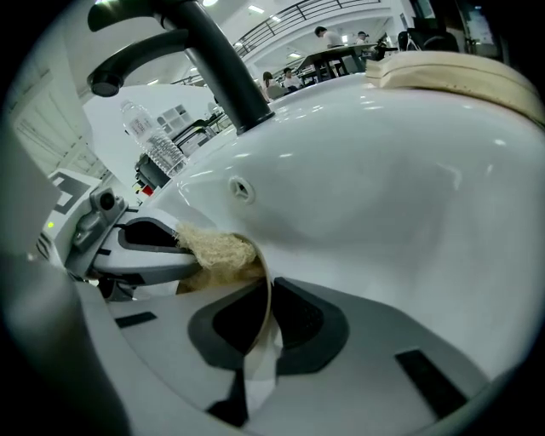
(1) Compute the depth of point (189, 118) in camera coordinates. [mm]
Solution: Approx. 2880mm
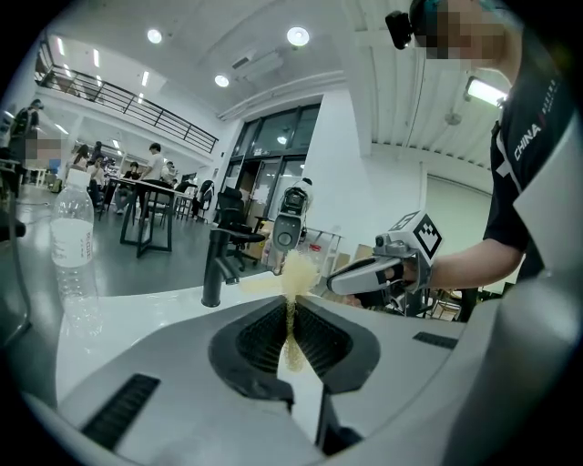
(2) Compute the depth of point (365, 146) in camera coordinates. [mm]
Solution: Approx. 2065mm
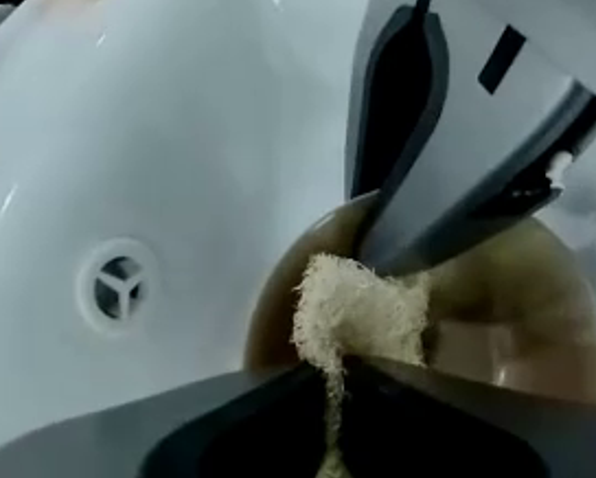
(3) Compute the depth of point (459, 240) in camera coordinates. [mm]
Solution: Approx. 89mm
